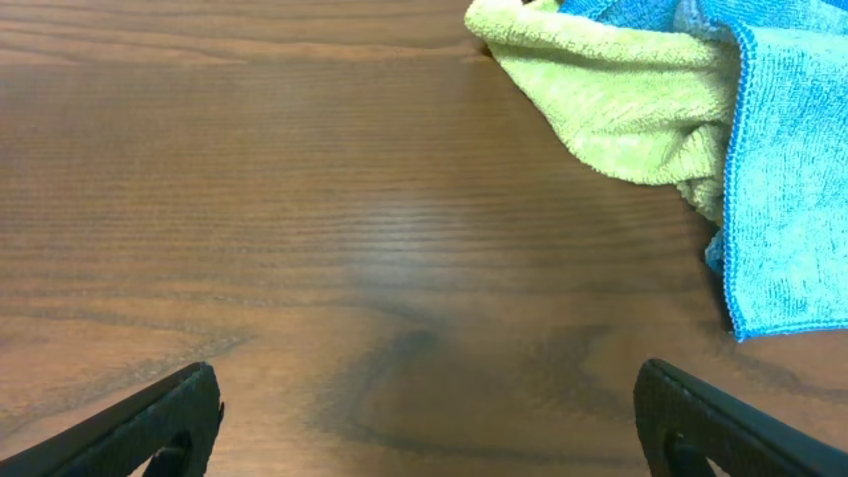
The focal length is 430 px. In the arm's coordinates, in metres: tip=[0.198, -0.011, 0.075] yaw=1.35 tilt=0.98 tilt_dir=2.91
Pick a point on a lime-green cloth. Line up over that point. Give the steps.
Lime-green cloth: pixel (623, 98)
Going straight down, the gripper lands at: (415, 440)
Offset right in the image ≈ 0.104 m
Offset up in the image ≈ 0.157 m
Image right, in the arm's axes = (cos(yaw), sin(yaw)) = (cos(1.35), sin(1.35)) = (0.219, 0.976)
Image up, in the arm's axes = (-sin(yaw), cos(yaw)) = (-0.976, 0.219)
Move = offset right * image right + offset up * image up = 0.104 * (0.219, 0.976) + 0.157 * (-0.976, 0.219) = (-0.130, 0.136) m
New position = tip + move = (0.198, -0.011) + (-0.130, 0.136) = (0.068, 0.125) m
Length of the move = sqrt((-0.130)^2 + 0.136^2) = 0.188 m
Lined up to begin with (within 0.02 m)? 0.188 >= 0.02, so no
